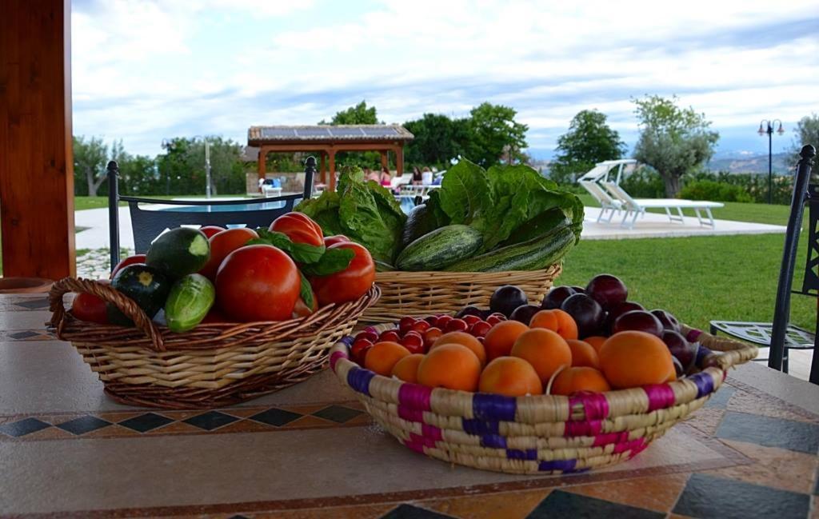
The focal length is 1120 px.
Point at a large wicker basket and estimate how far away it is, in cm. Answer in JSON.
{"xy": [537, 417], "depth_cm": 83.3}
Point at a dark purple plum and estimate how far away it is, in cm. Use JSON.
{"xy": [638, 322], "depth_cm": 96.3}
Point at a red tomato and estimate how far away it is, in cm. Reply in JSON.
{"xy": [258, 284], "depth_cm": 101.8}
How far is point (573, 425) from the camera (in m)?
0.844
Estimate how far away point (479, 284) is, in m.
1.417
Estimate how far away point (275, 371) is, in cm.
109.7
